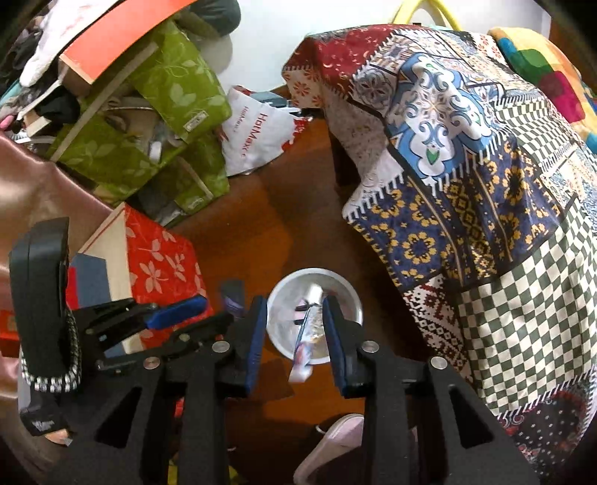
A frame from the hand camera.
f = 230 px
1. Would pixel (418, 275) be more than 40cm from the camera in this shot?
nope
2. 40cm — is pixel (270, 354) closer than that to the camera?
nope
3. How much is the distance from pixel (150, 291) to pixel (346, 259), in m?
0.506m
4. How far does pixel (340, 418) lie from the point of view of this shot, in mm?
483mm
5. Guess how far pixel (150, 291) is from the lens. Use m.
0.436m
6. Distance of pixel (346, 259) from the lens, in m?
0.623m
